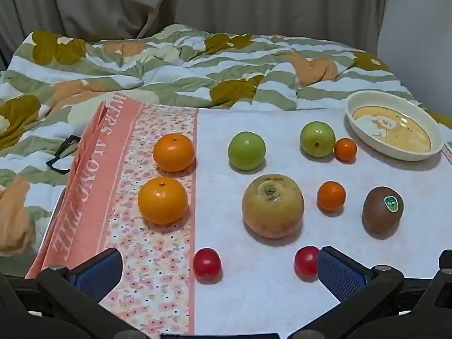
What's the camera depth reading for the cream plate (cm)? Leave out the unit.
44.2

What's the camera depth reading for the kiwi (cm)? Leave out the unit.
32.6

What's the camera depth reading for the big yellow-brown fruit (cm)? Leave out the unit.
31.5

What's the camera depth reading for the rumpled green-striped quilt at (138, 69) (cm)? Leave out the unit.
103.8

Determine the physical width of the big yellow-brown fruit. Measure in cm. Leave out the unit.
7.0

